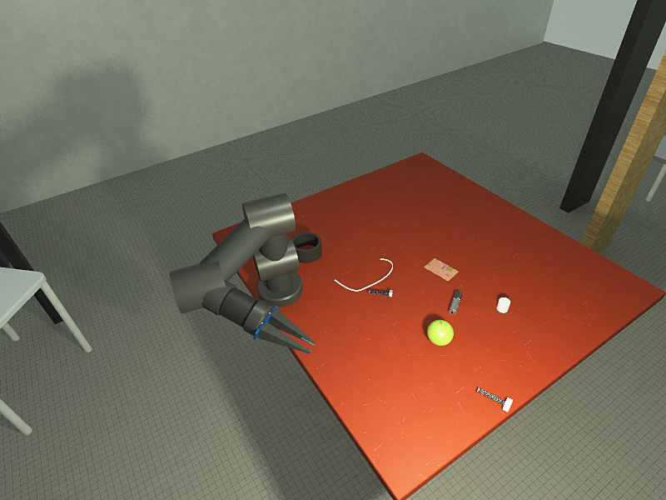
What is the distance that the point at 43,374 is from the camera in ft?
6.008

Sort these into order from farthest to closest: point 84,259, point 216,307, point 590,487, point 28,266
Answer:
point 84,259 → point 28,266 → point 590,487 → point 216,307

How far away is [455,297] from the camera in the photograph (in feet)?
3.806

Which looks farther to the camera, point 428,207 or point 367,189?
point 367,189

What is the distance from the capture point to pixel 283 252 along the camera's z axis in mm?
1092

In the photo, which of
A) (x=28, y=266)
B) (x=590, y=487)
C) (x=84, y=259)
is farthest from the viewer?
(x=84, y=259)

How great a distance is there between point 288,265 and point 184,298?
295 millimetres

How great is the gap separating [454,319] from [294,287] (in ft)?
1.448

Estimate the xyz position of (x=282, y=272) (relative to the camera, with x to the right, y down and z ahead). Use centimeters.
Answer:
(-13.2, 5.8, 112.2)

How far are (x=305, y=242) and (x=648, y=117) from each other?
149.9 cm

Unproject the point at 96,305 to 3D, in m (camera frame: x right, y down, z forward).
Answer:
(-1.174, 0.274, 2.123)

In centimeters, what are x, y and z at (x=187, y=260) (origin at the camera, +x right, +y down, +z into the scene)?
(-79.7, 5.7, 234.9)

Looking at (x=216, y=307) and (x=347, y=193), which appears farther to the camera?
(x=347, y=193)

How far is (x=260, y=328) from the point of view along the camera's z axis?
90.1 cm

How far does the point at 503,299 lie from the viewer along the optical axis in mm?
1132

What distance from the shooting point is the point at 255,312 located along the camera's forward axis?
90.5cm

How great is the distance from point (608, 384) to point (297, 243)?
1362mm

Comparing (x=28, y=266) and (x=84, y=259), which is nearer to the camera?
(x=28, y=266)

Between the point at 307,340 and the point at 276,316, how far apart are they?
3.38 inches

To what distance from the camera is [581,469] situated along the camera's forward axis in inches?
57.34

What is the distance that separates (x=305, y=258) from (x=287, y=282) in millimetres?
152

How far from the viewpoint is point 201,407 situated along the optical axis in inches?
66.45

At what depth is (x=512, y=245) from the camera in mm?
1339
